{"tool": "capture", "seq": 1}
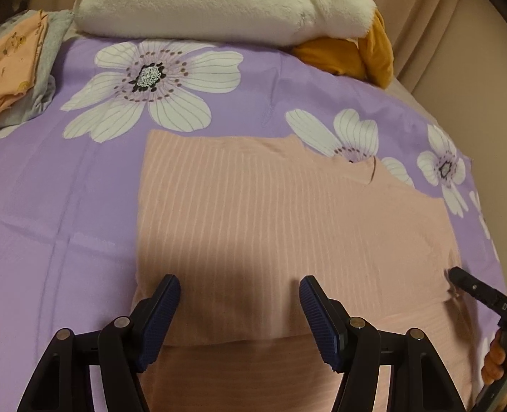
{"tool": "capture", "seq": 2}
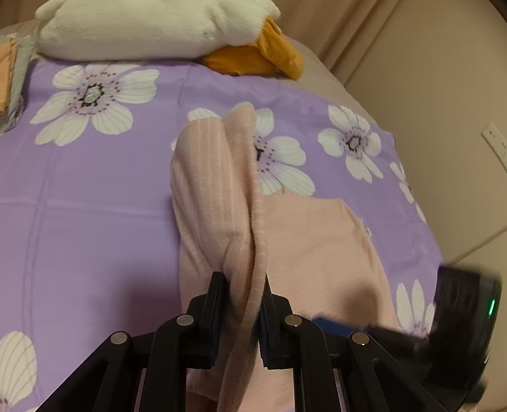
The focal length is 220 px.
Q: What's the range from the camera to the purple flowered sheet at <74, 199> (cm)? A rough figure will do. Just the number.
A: 19
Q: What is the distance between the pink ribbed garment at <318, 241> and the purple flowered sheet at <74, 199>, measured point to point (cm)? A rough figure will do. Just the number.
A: 30
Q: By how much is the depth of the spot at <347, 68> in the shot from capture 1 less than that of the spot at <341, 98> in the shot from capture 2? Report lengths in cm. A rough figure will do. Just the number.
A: 35
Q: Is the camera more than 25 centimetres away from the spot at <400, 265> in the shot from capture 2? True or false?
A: true
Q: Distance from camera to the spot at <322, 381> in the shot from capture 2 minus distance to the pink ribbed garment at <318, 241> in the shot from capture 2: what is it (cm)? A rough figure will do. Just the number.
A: -23
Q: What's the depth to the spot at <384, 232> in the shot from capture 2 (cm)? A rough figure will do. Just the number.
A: 37
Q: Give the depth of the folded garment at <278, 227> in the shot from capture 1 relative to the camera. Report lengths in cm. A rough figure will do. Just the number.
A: 16
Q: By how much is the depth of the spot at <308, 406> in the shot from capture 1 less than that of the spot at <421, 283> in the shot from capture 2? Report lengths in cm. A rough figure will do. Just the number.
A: 26
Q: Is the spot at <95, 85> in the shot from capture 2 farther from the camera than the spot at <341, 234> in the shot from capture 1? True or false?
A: true
